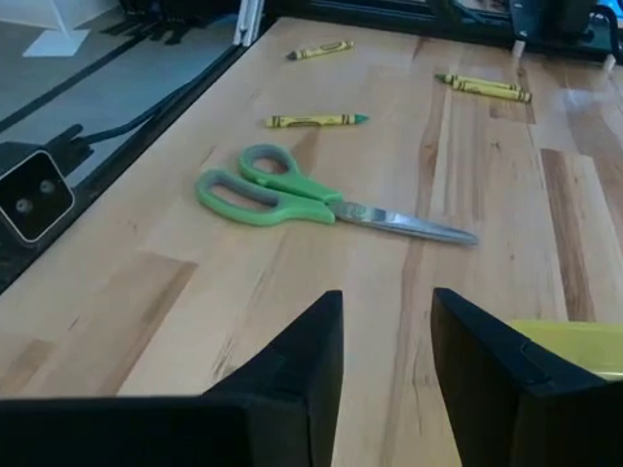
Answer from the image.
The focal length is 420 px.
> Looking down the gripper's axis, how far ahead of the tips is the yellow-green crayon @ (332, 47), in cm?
The yellow-green crayon @ (332, 47): 42.7 cm.
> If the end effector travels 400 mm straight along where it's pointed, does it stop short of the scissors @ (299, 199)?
No.
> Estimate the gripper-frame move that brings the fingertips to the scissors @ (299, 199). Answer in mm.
Measured from the fingertips in the end effector's frame, the scissors @ (299, 199) lies 42 mm to the left, 24 mm down and 182 mm forward.
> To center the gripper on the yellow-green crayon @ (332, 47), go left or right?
Left, no doubt.
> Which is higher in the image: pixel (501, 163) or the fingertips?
Pixel (501, 163) is higher in the image.
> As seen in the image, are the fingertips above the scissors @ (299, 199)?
No.
